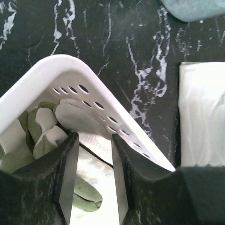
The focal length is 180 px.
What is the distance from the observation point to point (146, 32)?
0.728ft

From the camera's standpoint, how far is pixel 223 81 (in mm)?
309

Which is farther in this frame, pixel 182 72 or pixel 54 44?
pixel 182 72

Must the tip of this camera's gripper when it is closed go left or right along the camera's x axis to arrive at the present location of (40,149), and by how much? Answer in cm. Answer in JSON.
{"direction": "left", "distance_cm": 3.2}

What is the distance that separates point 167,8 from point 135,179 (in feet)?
0.760

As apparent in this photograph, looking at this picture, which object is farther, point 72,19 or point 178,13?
point 178,13

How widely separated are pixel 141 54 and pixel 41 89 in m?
0.166

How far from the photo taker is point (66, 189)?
9.5 cm

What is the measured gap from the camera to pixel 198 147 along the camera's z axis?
0.968 feet

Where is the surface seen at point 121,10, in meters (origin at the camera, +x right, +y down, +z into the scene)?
(0.009, -0.110, 0.199)

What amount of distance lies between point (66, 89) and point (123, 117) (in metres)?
0.042

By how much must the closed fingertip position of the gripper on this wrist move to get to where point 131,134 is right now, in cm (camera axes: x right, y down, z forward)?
(2.7, -0.5, -1.9)

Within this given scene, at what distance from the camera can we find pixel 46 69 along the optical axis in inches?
3.20

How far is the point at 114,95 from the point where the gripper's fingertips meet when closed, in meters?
0.073

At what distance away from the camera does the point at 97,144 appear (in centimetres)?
14.8

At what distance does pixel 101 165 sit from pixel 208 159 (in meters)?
0.238

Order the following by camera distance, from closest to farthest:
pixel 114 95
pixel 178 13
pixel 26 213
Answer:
pixel 26 213 < pixel 114 95 < pixel 178 13

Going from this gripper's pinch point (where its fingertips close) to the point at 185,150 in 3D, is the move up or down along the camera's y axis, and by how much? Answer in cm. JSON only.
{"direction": "down", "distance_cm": 3.6}

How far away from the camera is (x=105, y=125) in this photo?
14.3cm

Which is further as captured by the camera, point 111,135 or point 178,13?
point 178,13

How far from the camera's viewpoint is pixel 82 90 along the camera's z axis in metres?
0.110

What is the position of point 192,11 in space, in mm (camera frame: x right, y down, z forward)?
(95, -119, 226)

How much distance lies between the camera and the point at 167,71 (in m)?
0.250

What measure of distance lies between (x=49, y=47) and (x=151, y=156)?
0.416ft

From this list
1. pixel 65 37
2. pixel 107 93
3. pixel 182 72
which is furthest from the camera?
pixel 182 72

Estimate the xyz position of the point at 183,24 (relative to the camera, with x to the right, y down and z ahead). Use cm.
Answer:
(9.6, -12.0, 25.7)

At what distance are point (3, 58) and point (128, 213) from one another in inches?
5.63
